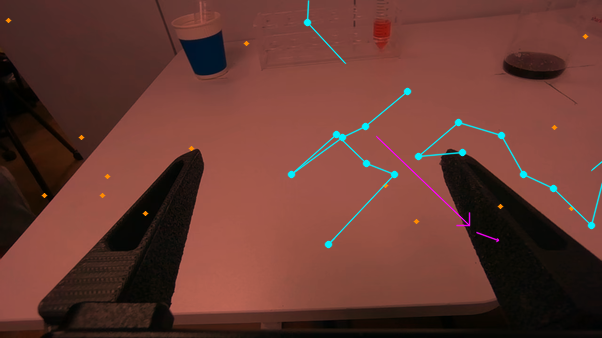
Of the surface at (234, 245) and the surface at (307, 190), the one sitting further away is the surface at (307, 190).
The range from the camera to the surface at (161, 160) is 14.2in.
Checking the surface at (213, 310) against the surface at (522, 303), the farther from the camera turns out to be the surface at (213, 310).
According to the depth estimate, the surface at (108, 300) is 2.4in from the camera.
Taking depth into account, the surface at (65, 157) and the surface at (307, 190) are 84.1in apart.
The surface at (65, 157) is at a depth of 73.4in.
